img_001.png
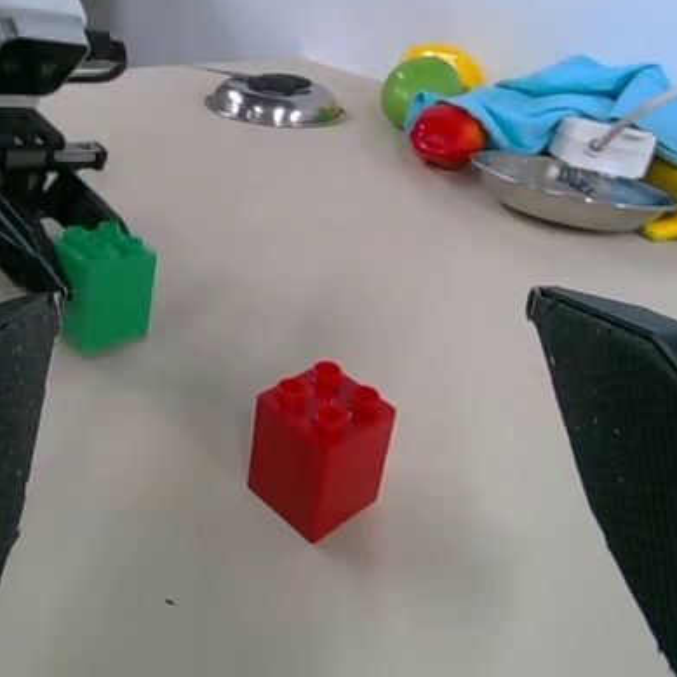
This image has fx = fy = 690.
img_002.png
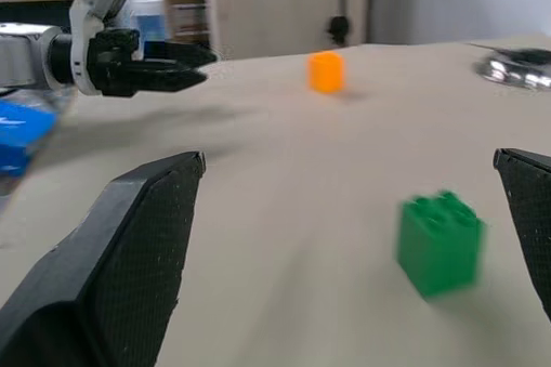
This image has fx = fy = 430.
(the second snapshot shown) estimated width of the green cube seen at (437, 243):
0.047 m.
